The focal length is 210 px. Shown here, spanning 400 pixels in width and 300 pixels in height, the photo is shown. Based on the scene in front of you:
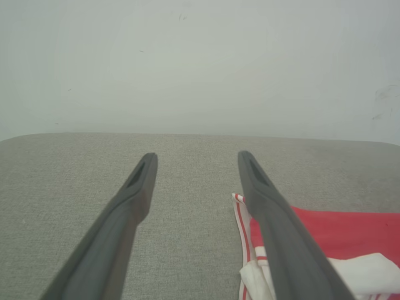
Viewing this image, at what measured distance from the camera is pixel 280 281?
0.059m

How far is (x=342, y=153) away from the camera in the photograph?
464 millimetres

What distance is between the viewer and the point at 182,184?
33.0 cm

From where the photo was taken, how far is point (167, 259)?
9.01 inches

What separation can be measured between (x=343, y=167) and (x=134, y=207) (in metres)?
0.460

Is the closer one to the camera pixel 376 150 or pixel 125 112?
pixel 376 150

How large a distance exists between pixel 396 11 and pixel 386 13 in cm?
3.7

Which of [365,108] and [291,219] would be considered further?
[365,108]

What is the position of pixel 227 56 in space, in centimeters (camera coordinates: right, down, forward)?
(8.1, -27.2, 58.0)

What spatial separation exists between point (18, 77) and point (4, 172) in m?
0.393

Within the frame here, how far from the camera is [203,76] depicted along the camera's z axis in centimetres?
60.5

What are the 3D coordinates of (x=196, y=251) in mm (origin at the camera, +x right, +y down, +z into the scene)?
(-4, 115, 238)

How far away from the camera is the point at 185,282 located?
21.1cm

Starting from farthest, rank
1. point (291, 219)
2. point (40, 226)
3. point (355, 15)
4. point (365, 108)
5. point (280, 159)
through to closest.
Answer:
1. point (365, 108)
2. point (355, 15)
3. point (280, 159)
4. point (40, 226)
5. point (291, 219)

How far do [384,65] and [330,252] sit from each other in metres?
0.720

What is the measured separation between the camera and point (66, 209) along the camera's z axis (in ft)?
0.906

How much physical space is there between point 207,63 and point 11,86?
57.1 cm

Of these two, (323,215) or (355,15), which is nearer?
(323,215)

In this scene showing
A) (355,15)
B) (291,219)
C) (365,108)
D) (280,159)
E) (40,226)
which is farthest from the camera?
(365,108)

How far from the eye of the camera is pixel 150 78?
59.8cm

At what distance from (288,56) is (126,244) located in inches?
26.41

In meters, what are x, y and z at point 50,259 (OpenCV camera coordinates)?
(-0.157, 0.114, 0.218)

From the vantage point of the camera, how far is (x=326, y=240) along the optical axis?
25.0 centimetres
